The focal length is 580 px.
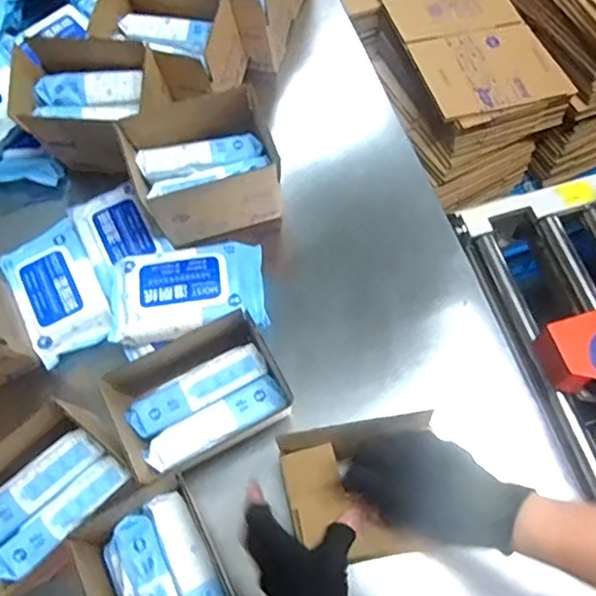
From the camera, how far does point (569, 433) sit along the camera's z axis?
70.3 centimetres

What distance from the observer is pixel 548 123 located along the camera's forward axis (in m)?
0.98

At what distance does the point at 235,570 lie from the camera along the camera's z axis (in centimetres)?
65.0

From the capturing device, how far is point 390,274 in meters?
0.75

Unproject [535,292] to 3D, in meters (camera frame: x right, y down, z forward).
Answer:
(0.400, -0.010, 0.981)

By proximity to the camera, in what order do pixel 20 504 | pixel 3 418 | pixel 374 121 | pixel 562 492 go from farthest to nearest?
1. pixel 374 121
2. pixel 3 418
3. pixel 562 492
4. pixel 20 504

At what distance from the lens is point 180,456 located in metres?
0.58

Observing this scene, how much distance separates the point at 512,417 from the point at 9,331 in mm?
604

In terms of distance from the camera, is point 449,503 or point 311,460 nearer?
point 449,503

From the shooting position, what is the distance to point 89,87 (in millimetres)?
758

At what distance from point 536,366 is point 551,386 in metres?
0.03

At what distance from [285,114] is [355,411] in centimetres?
54.7

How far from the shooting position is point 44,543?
554 mm

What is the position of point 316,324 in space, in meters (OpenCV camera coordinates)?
(0.023, 0.033, 0.734)

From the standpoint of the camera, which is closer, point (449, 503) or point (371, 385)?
point (449, 503)

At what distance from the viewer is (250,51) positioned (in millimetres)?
874

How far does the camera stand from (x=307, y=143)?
37.60 inches

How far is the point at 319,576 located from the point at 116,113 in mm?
594

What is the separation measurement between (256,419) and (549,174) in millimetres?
797

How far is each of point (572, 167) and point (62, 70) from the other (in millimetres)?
891

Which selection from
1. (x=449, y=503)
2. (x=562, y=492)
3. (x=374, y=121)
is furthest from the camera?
(x=374, y=121)

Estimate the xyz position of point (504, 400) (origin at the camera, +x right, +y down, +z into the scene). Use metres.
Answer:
(0.255, 0.127, 0.721)

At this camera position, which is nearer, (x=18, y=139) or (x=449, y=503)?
(x=449, y=503)
